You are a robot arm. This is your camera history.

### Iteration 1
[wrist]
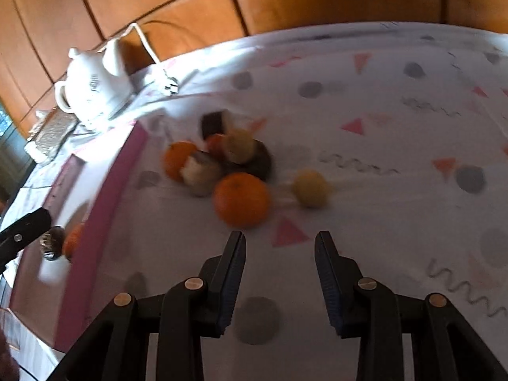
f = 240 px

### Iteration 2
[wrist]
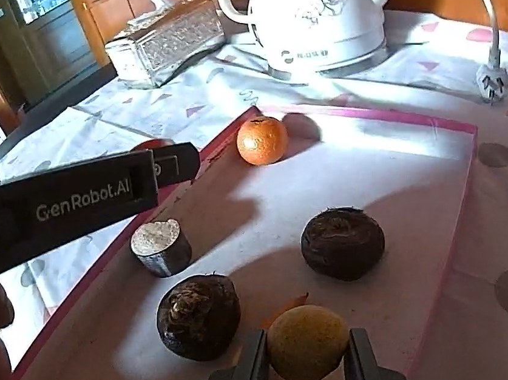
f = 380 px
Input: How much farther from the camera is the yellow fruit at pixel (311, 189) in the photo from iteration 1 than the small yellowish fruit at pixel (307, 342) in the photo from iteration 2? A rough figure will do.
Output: 2 inches
